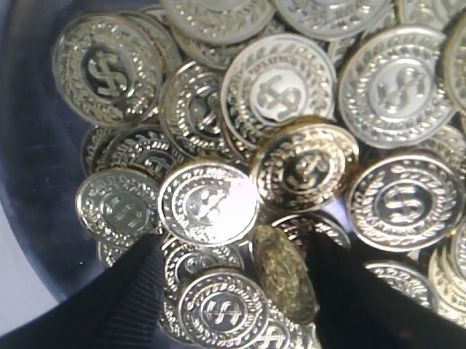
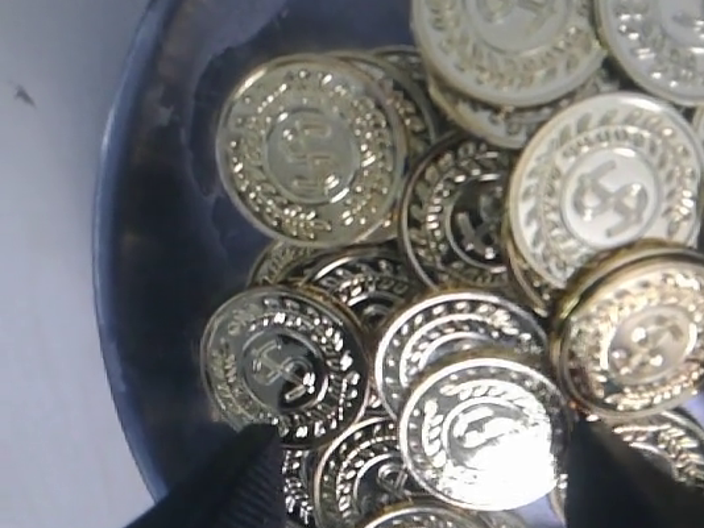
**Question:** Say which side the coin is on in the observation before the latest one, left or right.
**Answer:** left

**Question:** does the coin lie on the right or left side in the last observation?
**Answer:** right

